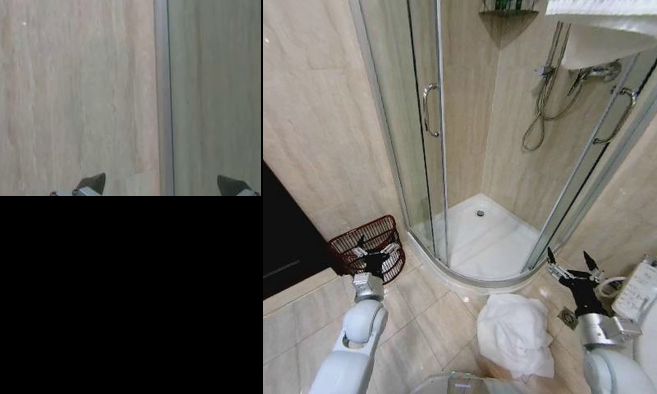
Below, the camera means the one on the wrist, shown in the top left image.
How far away from the viewer does the beige tiled wall @ column 60, row 71 sit? Answer in a sentence.

The beige tiled wall @ column 60, row 71 sits about 671 mm away.

How far away from the viewer does point column 93, row 98 sit? Answer in a sentence.

Point column 93, row 98 sits about 702 mm away.

How far away from the viewer does point column 98, row 63 sit? Answer in a sentence.

Point column 98, row 63 sits about 706 mm away.

How far away from the viewer does point column 1, row 37 sit? Answer in a sentence.

Point column 1, row 37 sits about 623 mm away.

How far away from the viewer does point column 15, row 31 sit? Answer in a sentence.

Point column 15, row 31 sits about 634 mm away.

How far away from the viewer does point column 73, row 139 sit? Answer in a sentence.

Point column 73, row 139 sits about 685 mm away.

depth from camera for point column 175, row 5
Tell me briefly.

731 mm.

